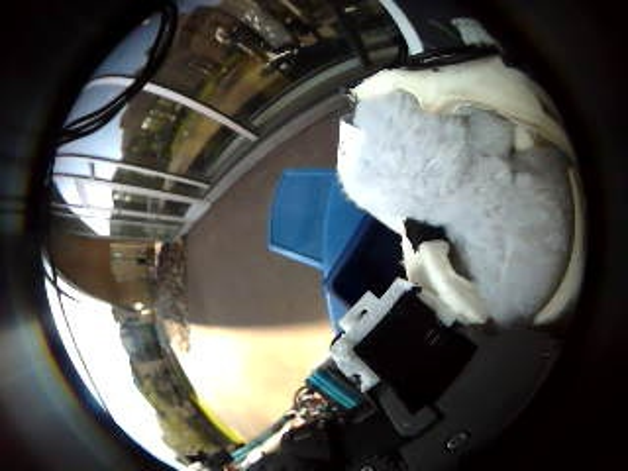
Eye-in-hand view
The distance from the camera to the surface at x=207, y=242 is 2.230 m.
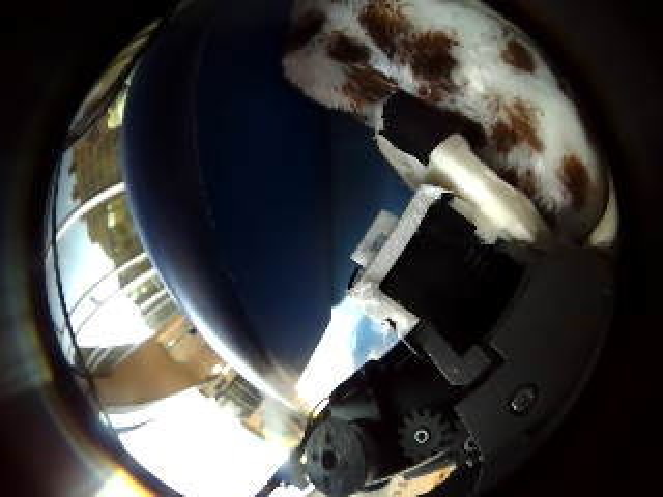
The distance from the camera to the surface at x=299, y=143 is 0.065 m.
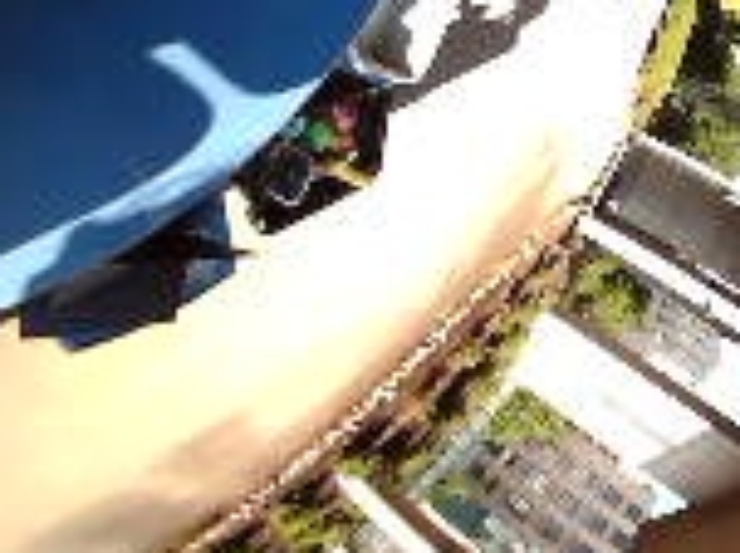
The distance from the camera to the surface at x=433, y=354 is 5.244 m.
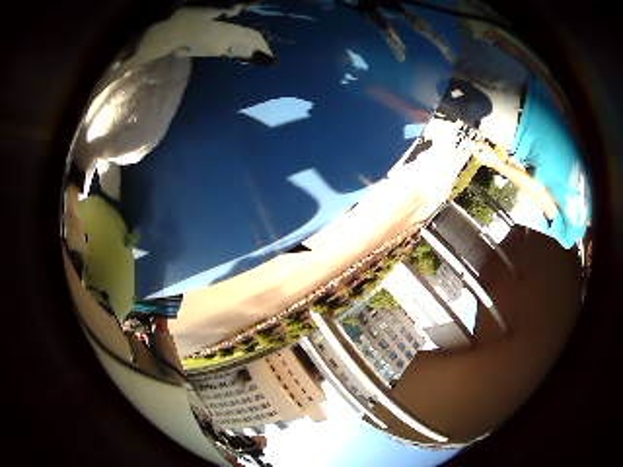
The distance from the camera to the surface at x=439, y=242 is 6.346 m.
